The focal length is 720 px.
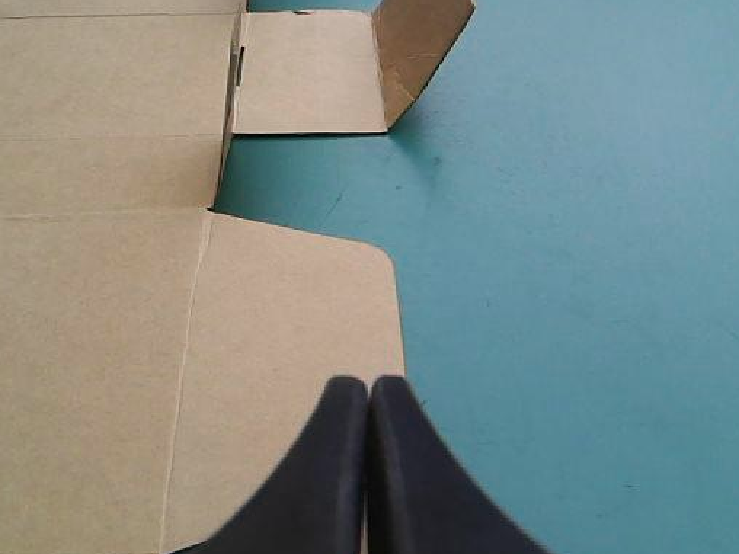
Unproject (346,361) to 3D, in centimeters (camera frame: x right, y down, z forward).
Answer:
(-1.0, 3.9, 33.3)

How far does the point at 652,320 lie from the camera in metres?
0.358

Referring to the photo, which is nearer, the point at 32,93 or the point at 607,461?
the point at 607,461

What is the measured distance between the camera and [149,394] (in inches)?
12.47

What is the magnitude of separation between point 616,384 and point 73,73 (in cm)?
41.2

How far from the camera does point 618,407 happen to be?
32.1 cm

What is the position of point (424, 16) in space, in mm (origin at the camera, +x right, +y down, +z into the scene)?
(36, -170, 463)

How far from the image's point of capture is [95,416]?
308 mm

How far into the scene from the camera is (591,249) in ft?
1.287

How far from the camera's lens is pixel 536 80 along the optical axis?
0.516 meters

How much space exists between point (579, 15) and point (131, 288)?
1.420ft

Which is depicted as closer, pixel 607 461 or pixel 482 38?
pixel 607 461

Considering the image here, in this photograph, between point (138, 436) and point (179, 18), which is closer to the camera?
point (138, 436)

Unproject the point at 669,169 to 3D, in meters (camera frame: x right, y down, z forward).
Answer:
(0.184, -0.066, 0.444)

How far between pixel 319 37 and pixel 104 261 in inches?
10.58

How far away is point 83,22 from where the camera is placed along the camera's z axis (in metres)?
0.553

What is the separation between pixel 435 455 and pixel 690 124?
454 mm

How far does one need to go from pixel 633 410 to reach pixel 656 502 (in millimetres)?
42

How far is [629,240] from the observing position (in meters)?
0.398

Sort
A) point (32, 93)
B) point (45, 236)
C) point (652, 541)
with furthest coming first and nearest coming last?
point (32, 93) → point (45, 236) → point (652, 541)

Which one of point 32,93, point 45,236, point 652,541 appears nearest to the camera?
point 652,541

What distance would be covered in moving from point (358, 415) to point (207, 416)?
0.221 meters

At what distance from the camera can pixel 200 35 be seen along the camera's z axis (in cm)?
54.3
